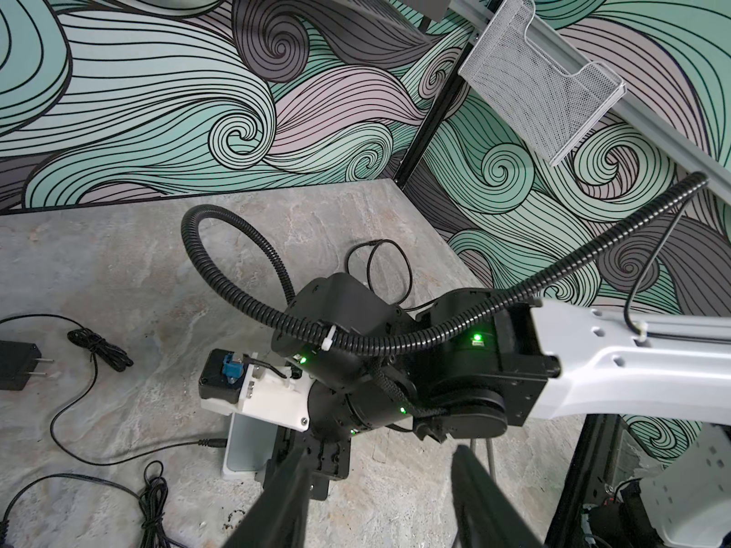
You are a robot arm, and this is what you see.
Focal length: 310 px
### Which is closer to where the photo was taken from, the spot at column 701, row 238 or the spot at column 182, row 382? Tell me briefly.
The spot at column 182, row 382, I think.

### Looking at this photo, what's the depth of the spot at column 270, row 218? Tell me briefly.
That's 57.5 cm.

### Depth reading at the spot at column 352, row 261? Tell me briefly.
Around 60.0 cm.

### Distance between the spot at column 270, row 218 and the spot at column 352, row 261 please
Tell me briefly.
Around 16.7 cm.

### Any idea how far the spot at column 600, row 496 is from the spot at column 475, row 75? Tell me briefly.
Around 77.0 cm.

